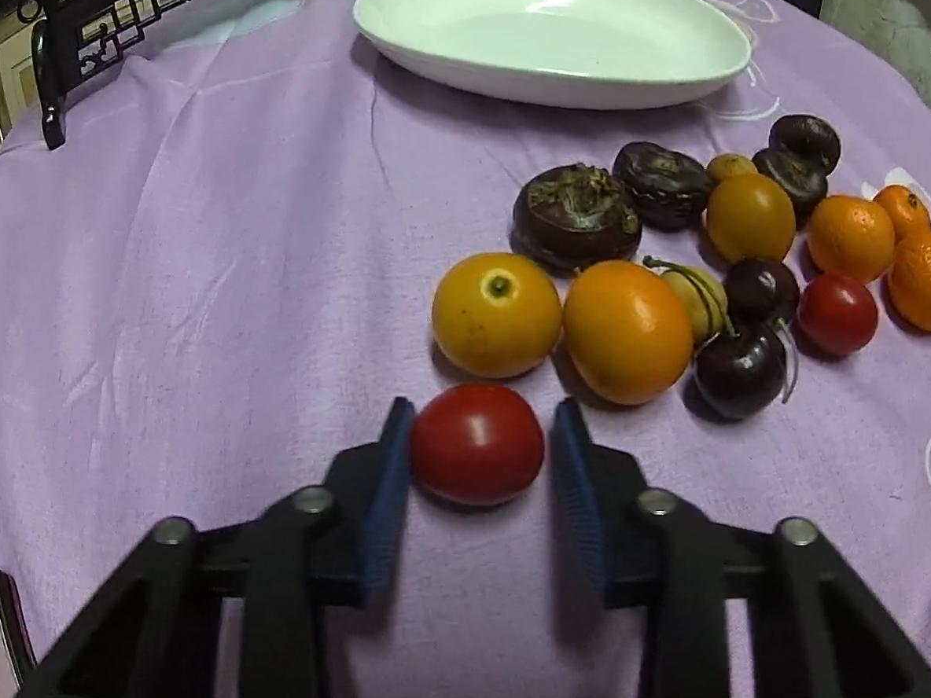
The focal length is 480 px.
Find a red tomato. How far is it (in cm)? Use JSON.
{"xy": [480, 445], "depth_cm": 10.1}
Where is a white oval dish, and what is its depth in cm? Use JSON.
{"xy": [554, 24], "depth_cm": 30.8}
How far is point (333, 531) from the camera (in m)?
0.073
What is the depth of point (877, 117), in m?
0.265
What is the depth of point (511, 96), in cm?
21.2
